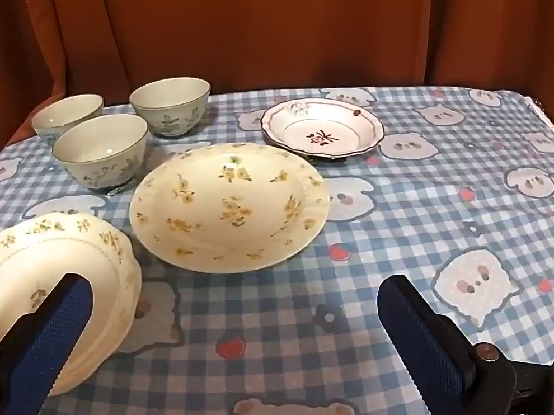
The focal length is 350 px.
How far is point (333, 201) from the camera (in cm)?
38.4
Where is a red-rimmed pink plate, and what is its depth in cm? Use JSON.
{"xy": [313, 127], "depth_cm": 51.5}
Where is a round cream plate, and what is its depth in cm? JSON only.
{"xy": [219, 208], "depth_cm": 37.6}
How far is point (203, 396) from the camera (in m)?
0.22
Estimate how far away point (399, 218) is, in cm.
35.2
